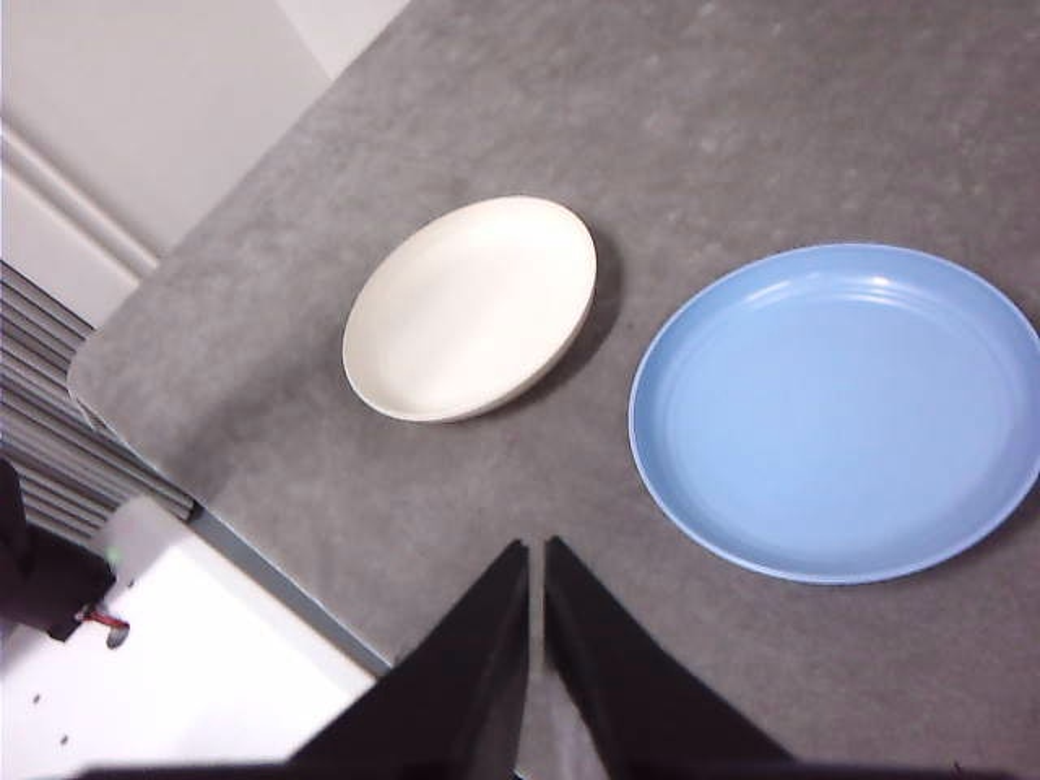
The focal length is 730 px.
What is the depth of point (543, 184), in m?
0.594
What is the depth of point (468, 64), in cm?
74.4
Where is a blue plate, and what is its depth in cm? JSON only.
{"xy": [836, 408], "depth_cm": 38.5}
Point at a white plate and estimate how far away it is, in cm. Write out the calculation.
Location: (473, 307)
Edges: (361, 398), (582, 222)
Apparent size = √((582 - 361)² + (398 - 222)²) = 283 px
Actual size ≈ 19.6 cm
Distance from the camera = focal length · actual size / apparent size = 730 · 19.6 / 283 = 50.6 cm
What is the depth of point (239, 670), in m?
0.453
